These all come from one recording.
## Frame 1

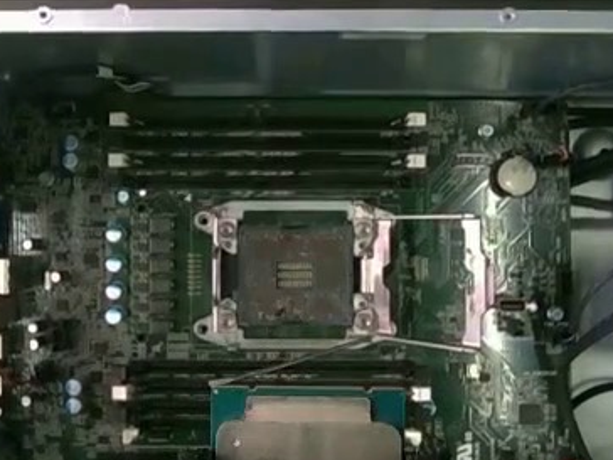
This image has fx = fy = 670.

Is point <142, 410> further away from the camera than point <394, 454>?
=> Yes.
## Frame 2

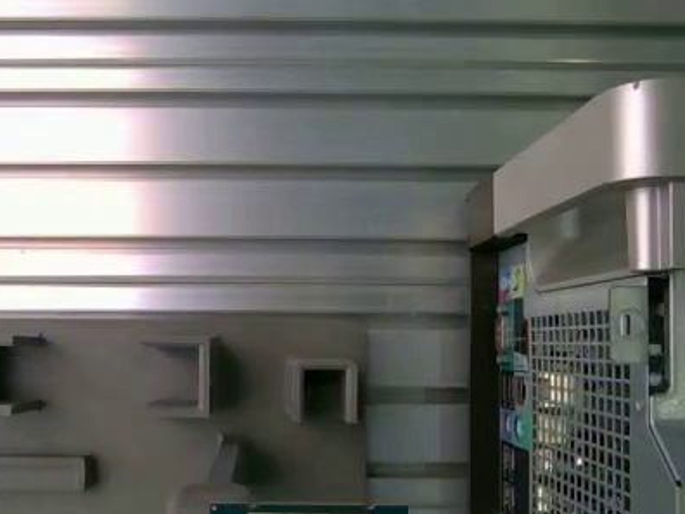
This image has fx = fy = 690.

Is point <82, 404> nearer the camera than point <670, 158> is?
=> No.
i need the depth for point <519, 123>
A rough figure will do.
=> Approx. 0.39 m.
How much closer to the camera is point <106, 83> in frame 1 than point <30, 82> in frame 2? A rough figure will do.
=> 0.05 m.
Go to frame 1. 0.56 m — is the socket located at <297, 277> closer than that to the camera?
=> Yes.
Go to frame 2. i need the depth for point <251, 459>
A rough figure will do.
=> Approx. 0.35 m.
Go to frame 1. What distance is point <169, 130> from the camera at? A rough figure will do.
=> Approx. 0.34 m.
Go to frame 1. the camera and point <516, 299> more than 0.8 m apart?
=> No.
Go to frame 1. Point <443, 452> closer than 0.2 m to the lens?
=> No.
